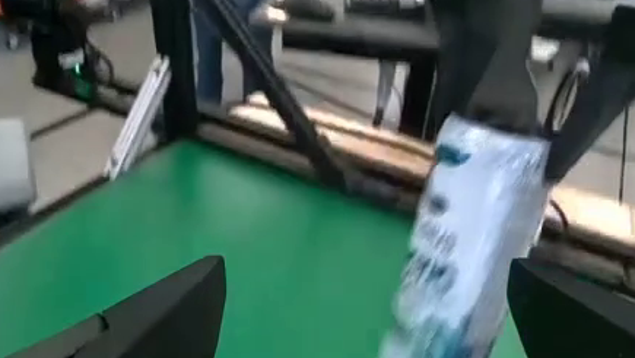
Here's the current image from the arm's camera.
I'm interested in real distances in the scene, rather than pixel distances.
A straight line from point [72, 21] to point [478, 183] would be 24.9 inches long.
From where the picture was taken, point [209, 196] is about 20.6 inches away.
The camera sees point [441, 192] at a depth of 8.6 inches.
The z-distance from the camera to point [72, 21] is 25.4 inches.
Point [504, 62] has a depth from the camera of 8.8 inches.
